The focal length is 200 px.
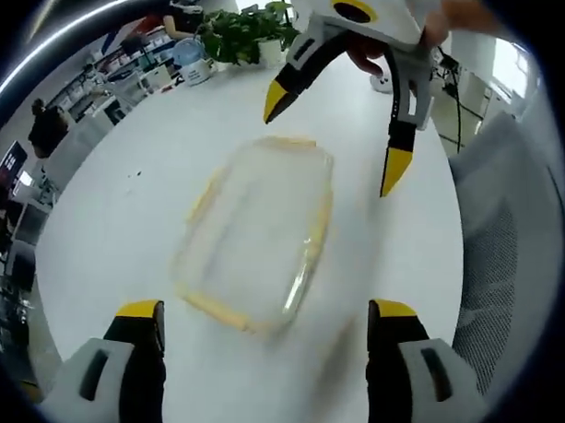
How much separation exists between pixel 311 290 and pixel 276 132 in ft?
0.878

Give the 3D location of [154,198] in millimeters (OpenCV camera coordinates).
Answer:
(-220, -22, 284)

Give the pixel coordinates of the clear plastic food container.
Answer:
(260, 230)

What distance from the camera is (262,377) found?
0.458ft

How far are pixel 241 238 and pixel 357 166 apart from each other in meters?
0.190

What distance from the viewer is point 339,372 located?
13.4cm

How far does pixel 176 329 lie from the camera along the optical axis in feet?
0.558

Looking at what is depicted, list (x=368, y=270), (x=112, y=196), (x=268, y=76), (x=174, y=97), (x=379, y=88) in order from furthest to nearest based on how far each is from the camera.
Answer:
1. (x=174, y=97)
2. (x=268, y=76)
3. (x=379, y=88)
4. (x=112, y=196)
5. (x=368, y=270)

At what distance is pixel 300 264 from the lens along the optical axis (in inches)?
7.95

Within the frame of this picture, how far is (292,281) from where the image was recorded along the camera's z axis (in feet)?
0.633

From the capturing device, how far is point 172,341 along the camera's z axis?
0.162 metres

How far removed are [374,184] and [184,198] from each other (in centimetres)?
27.8

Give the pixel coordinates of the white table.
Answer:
(122, 229)

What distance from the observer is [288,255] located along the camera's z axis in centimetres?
20.8

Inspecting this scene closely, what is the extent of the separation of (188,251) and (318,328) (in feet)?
0.585

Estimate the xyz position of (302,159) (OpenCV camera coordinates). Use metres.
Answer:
(0.031, -0.077, 0.284)

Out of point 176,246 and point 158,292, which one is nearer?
point 158,292

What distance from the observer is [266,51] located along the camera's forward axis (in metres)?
0.487

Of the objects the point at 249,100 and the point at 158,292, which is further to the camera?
the point at 249,100
